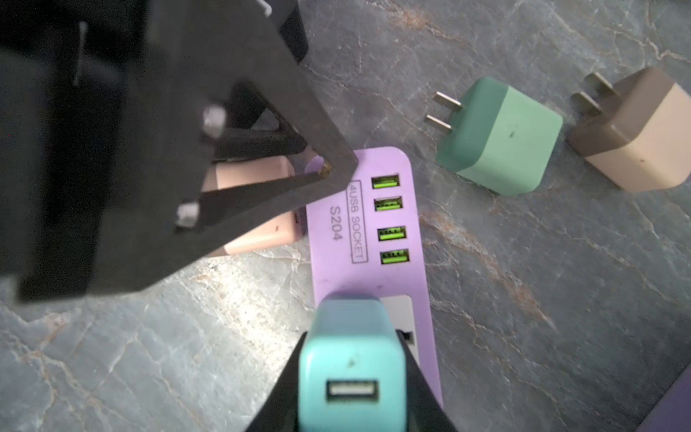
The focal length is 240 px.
From the camera's point of view, which is nearer: the point at (186, 399) or the purple plastic four-USB power strip at (359, 239)?
The purple plastic four-USB power strip at (359, 239).
Where along the depth axis is the teal cube plug at (351, 347), counting from the camera?
Approximately 6.3 cm.
So how far away from us is the point at (259, 336) in this picture?
Approximately 13.3 cm.
checking depth order, the point at (474, 270) or the point at (276, 172) nearer the camera?
The point at (276, 172).
Which lies at the greater depth: the point at (396, 144) or the point at (323, 411)?
The point at (396, 144).
Is the point at (542, 43) at less than 40 cm from the camera?
Yes.
